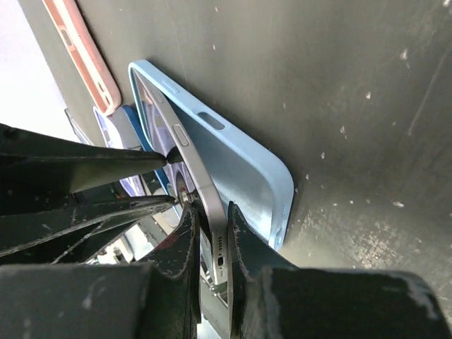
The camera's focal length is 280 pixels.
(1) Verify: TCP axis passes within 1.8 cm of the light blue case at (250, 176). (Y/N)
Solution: N.
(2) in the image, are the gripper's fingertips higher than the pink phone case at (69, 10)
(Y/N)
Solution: N.
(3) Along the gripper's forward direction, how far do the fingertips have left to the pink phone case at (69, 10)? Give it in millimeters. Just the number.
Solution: 198
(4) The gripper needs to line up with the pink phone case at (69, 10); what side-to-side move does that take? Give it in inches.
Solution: left: 5.6
